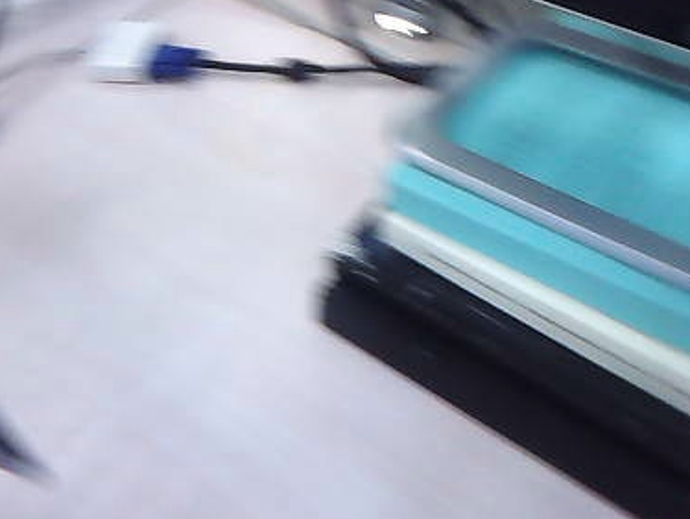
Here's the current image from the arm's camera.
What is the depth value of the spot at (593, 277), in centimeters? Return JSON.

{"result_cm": 37.1}

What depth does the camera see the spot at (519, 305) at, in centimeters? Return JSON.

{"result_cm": 40.6}

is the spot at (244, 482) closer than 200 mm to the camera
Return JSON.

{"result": false}

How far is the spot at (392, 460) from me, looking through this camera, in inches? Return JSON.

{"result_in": 16.7}

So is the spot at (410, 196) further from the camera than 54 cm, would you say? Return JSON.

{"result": false}

